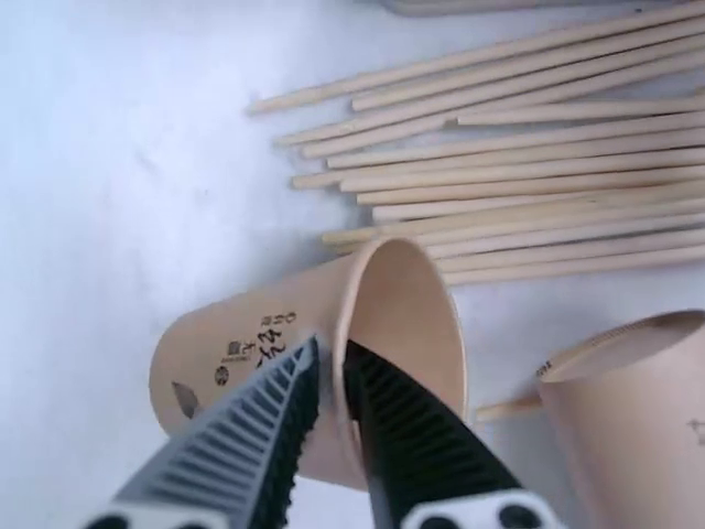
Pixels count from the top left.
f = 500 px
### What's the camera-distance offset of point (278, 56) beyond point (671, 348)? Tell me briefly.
Just about 64mm.

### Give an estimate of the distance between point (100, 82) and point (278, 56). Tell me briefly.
They're about 68mm apart.

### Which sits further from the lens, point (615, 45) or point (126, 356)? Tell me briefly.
Point (126, 356) is further.

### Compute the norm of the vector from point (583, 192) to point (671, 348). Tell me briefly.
That's roughly 71mm.

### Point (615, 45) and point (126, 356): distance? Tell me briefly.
Looks like 208mm.

